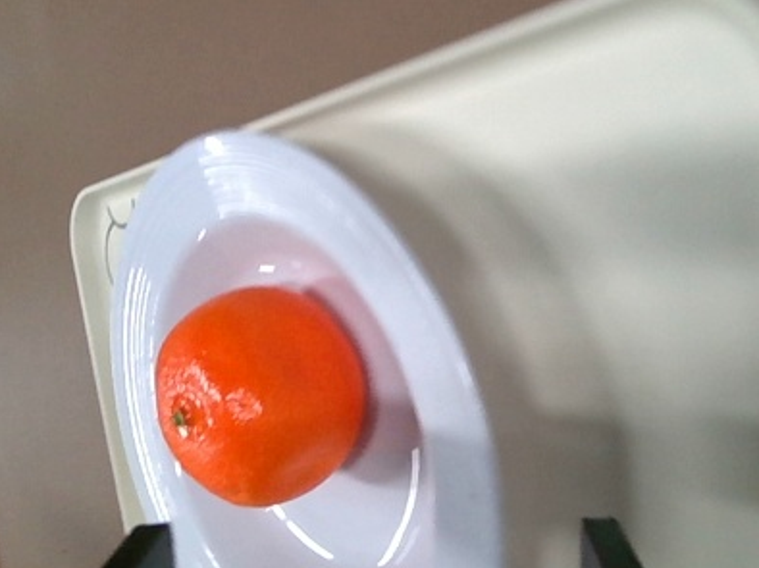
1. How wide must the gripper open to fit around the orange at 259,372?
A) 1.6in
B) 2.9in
B)
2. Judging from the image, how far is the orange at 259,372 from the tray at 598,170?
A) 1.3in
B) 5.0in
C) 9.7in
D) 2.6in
B)
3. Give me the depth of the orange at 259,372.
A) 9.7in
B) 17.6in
A)
